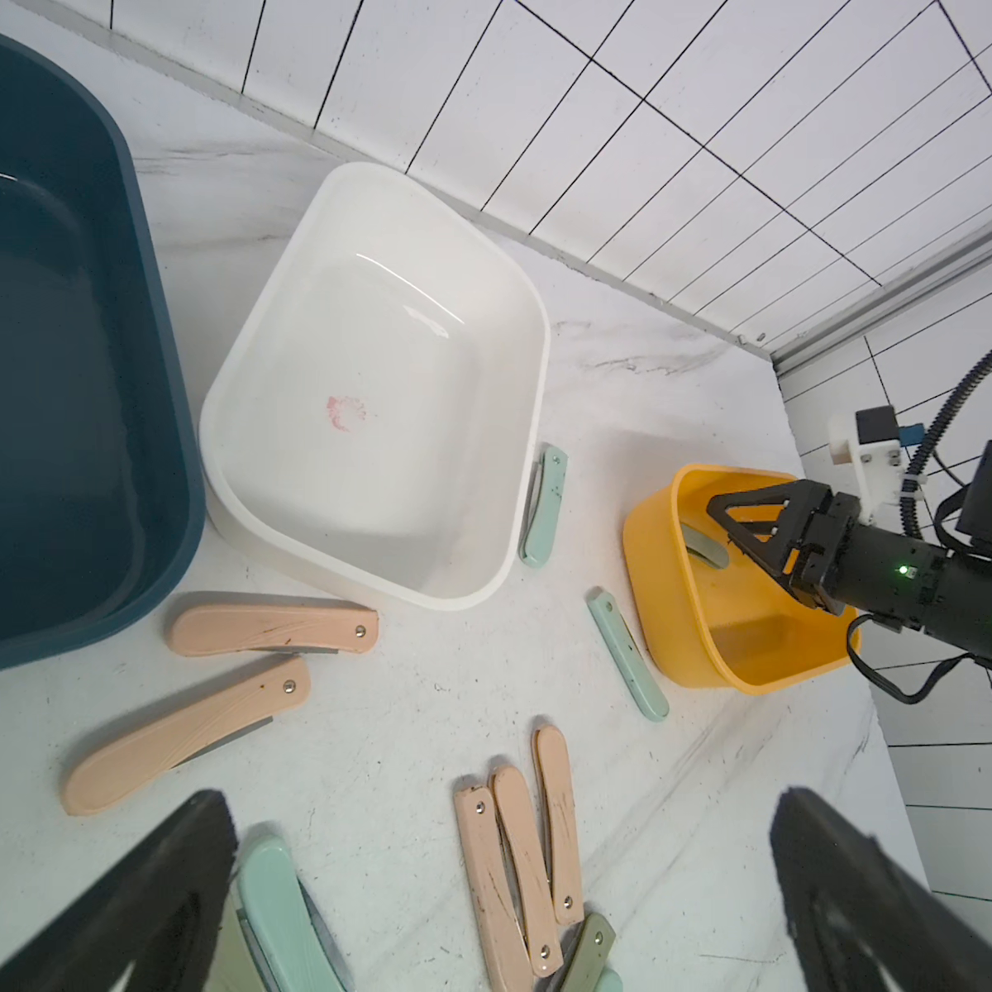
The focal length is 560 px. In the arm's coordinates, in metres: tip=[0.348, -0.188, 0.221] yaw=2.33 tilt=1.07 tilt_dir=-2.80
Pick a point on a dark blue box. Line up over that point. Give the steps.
Dark blue box: pixel (151, 342)
Spot straight below the gripper: (214, 801)
Error right in the picture ≈ -0.070 m
Error up in the picture ≈ 0.163 m
Picture right, in the arm's axes = (cos(yaw), sin(yaw)) = (cos(2.33), sin(2.33)) = (-0.688, 0.725)
Picture up, in the arm's axes = (-sin(yaw), cos(yaw)) = (-0.725, -0.688)
Move = error right * picture right + error up * picture up = -0.070 * (-0.688, 0.725) + 0.163 * (-0.725, -0.688) = (-0.070, -0.163) m
Target = tip + move = (0.348, -0.188) + (-0.070, -0.163) = (0.278, -0.351) m
Distance to move = sqrt((-0.070)^2 + (-0.163)^2) = 0.177 m
Lined up before moving (within 0.02 m)? 0.177 >= 0.02, so no
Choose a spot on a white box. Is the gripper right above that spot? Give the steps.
White box: pixel (527, 387)
Spot straight below the gripper: (214, 801)
Error right in the picture ≈ 0.132 m
Error up in the picture ≈ 0.225 m
Picture right, in the arm's axes = (cos(yaw), sin(yaw)) = (cos(2.33), sin(2.33)) = (-0.688, 0.725)
Picture up, in the arm's axes = (-sin(yaw), cos(yaw)) = (-0.725, -0.688)
Move = error right * picture right + error up * picture up = 0.132 * (-0.688, 0.725) + 0.225 * (-0.725, -0.688) = (-0.254, -0.059) m
Target = tip + move = (0.348, -0.188) + (-0.254, -0.059) = (0.094, -0.247) m
Distance to move = sqrt((-0.254)^2 + (-0.059)^2) = 0.261 m
Lined up (within 0.02 m)? 0.261 >= 0.02, so no
